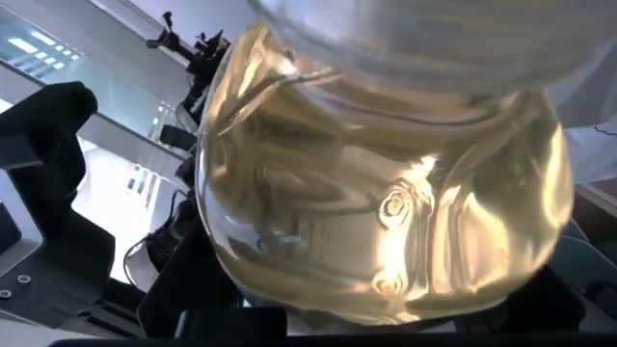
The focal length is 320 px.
Operator: Quick one: depth of the point at (605, 295)? Report lengths in cm.
Robot: 86.6 cm
Operator: please estimate depth for the point at (603, 270)
Report lengths in cm.
Robot: 89.8 cm
Operator: If I drew a straight line from the point at (603, 270) to the point at (605, 295), how long would it be? Report lengths in cm.
Robot: 7.3 cm
